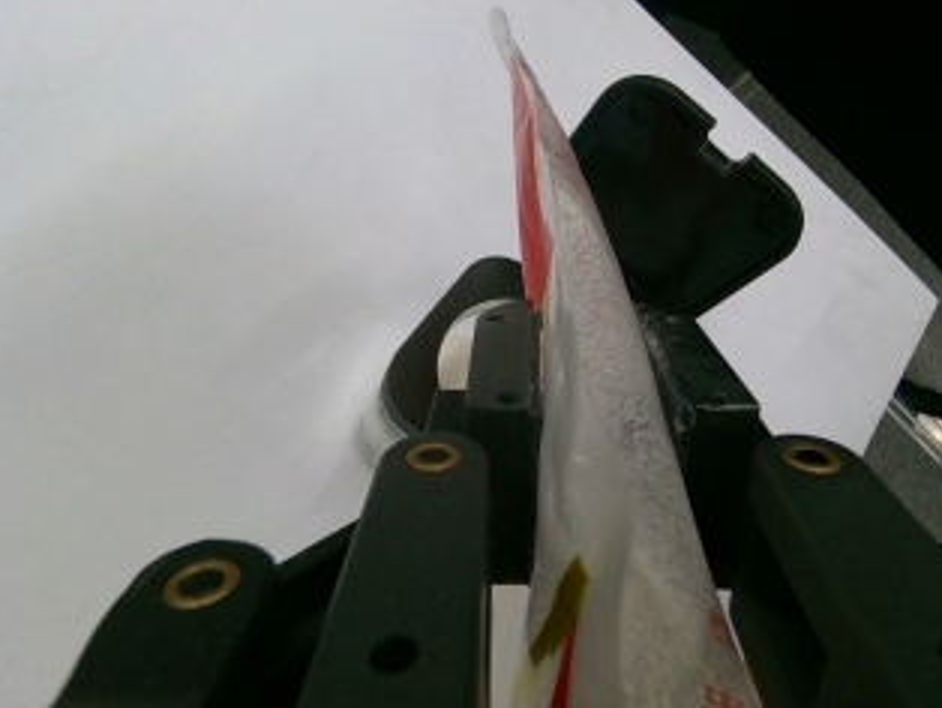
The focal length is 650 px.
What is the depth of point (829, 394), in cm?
37.6
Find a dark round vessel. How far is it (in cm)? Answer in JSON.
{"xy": [427, 364], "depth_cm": 21.1}
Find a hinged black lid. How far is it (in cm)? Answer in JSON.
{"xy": [691, 199], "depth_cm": 19.5}
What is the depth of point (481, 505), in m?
0.07
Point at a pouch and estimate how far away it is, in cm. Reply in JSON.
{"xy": [601, 394], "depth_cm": 8.6}
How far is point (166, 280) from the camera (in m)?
0.27
